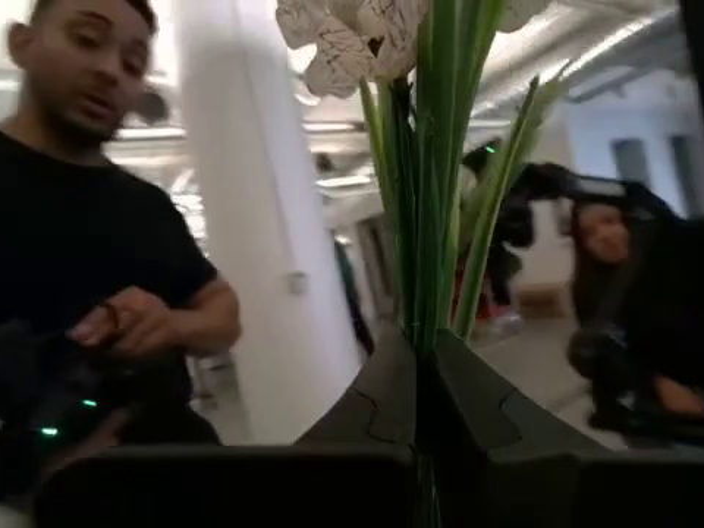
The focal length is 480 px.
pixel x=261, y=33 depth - 278cm.
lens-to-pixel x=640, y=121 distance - 507cm.
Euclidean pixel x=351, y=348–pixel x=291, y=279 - 59cm.
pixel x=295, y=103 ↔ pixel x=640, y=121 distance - 416cm.
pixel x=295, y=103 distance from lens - 289cm.
